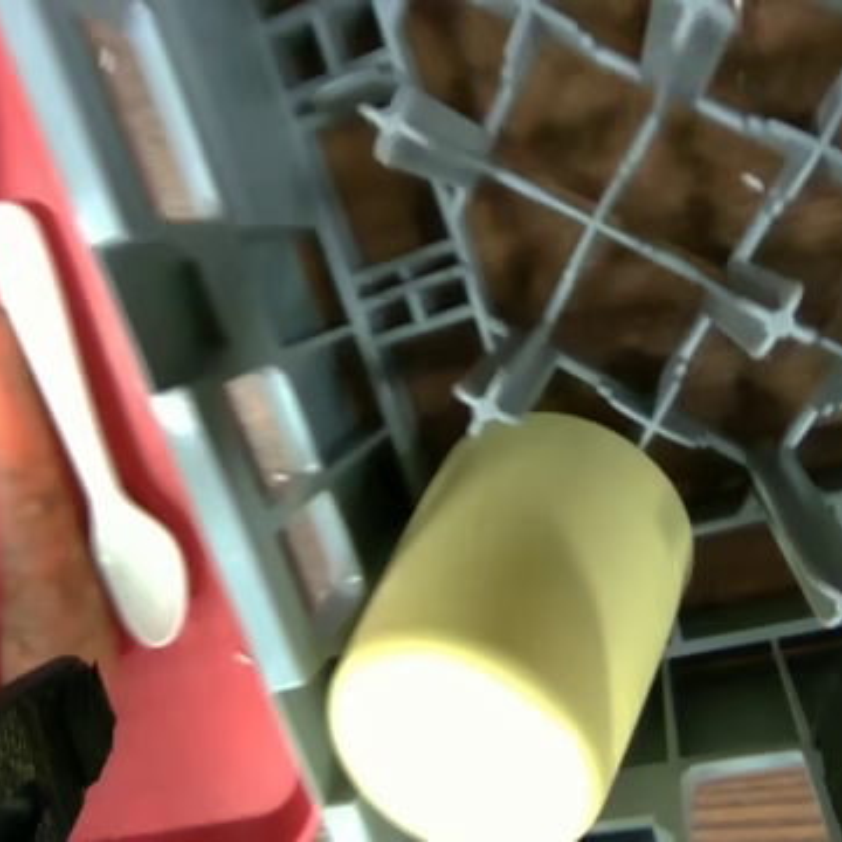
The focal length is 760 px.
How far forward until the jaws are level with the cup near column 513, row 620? 39 mm
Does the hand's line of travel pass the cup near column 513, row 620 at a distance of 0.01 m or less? no
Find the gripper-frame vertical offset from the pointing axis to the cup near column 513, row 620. down: 20 mm
